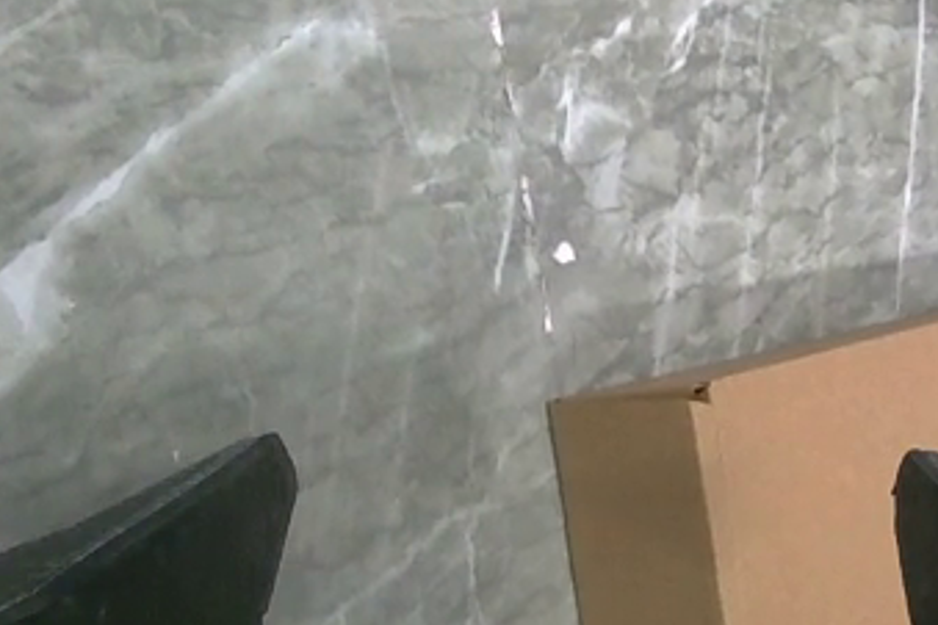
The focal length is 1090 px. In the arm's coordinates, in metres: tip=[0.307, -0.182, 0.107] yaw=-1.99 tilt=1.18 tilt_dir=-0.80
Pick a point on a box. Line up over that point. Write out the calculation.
Box: at (723, 490)
Spot straight below the gripper: (290, 476)
Offset right in the image ≈ 0.073 m
Offset up in the image ≈ -0.001 m
Image right, in the arm's axes = (cos(yaw), sin(yaw)) = (cos(-1.99), sin(-1.99)) = (-0.407, -0.913)
Image up, in the arm's axes = (-sin(yaw), cos(yaw)) = (0.913, -0.407)
Move = offset right × image right + offset up × image up = 0.073 × (-0.407, -0.913) + (-0.001) × (0.913, -0.407) = (-0.031, -0.066) m
Target = tip + move = (0.307, -0.182) + (-0.031, -0.066) = (0.276, -0.248) m
Length of the move = √((-0.031)² + (-0.066)²) = 0.073 m
Lined up to begin with (within 0.02 m)? 0.073 ≥ 0.02, so no
